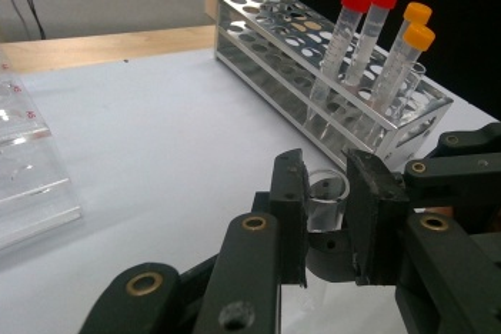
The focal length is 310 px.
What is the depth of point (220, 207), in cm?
23.0
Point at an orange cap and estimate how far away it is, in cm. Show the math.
Position in the image: (420, 36)
Opposite edges: (407, 29), (430, 43)
Apparent size = √((430 − 407)² + (43 − 29)²) = 27 px
True size ≈ 2.0 cm
Depth = focal length × true size ÷ apparent size = 310 × 2.0 ÷ 27 = 23.0 cm
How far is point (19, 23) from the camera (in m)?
1.214
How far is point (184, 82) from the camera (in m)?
0.329
